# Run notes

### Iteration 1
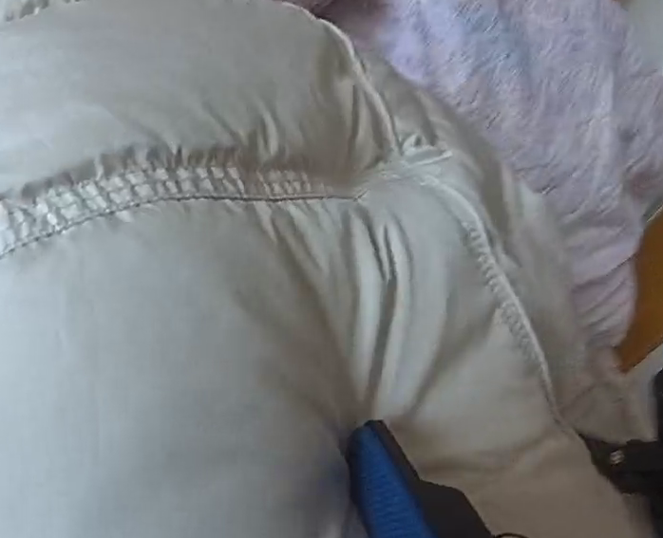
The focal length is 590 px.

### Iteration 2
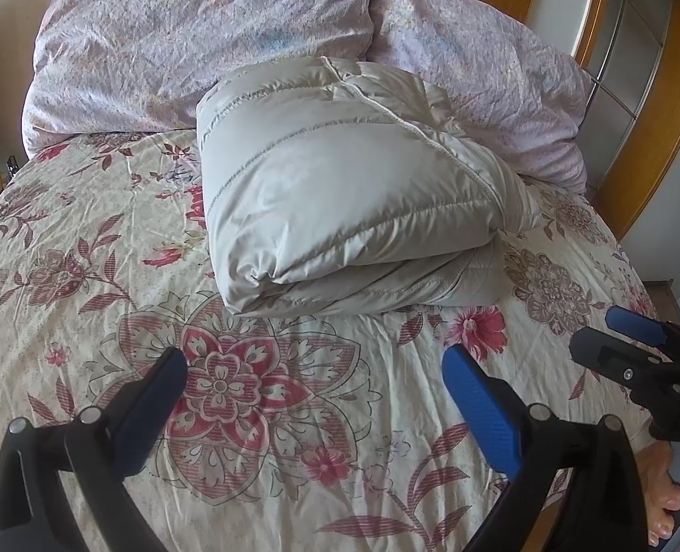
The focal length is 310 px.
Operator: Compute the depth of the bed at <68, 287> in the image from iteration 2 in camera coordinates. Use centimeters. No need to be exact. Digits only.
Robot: 19
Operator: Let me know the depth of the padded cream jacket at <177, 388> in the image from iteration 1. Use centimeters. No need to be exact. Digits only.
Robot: 9
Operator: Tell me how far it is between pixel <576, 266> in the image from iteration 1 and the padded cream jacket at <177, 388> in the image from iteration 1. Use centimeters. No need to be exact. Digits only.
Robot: 52
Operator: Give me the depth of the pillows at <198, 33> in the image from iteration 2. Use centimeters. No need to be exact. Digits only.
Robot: 31
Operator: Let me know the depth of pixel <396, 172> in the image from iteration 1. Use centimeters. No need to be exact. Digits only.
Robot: 18
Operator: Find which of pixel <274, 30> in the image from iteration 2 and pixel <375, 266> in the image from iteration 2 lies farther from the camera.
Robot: pixel <274, 30> in the image from iteration 2
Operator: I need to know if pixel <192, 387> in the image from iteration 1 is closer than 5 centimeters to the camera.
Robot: No
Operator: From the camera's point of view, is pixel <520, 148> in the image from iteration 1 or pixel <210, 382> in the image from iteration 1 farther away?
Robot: pixel <520, 148> in the image from iteration 1
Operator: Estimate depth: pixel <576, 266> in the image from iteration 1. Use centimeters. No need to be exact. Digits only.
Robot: 54
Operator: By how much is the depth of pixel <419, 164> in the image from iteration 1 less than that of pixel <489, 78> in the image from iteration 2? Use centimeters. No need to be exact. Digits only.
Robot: 21
